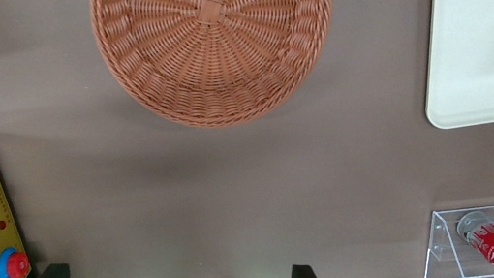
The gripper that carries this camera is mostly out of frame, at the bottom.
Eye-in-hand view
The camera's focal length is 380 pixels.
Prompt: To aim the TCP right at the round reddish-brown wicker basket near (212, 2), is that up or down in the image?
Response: Camera frame says up.

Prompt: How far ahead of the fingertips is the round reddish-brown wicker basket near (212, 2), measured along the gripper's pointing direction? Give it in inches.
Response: About 14.3 inches along the axis.

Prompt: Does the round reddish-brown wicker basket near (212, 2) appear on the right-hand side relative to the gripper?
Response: yes

